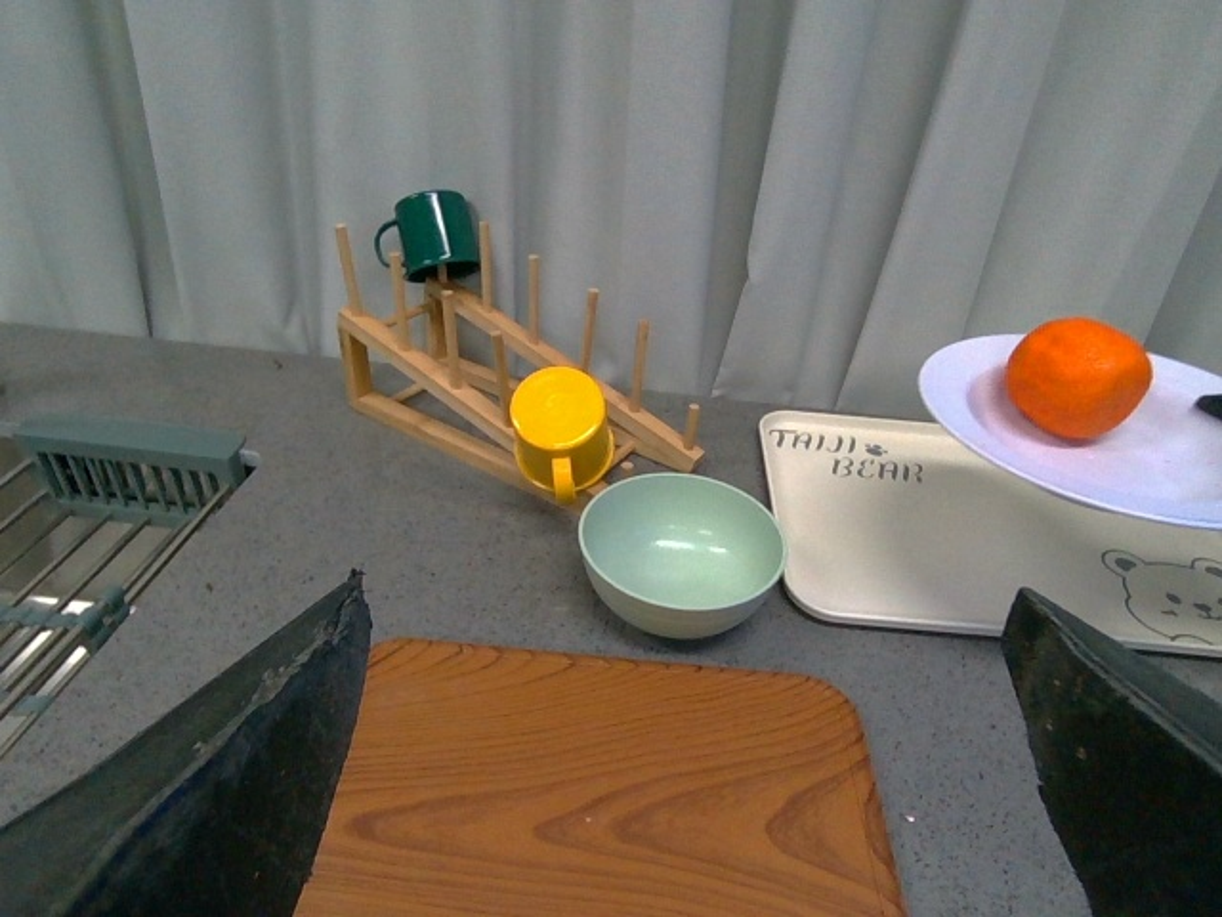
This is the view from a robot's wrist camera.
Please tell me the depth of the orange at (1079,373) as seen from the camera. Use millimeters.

444

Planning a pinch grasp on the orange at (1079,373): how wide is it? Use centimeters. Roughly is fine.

8

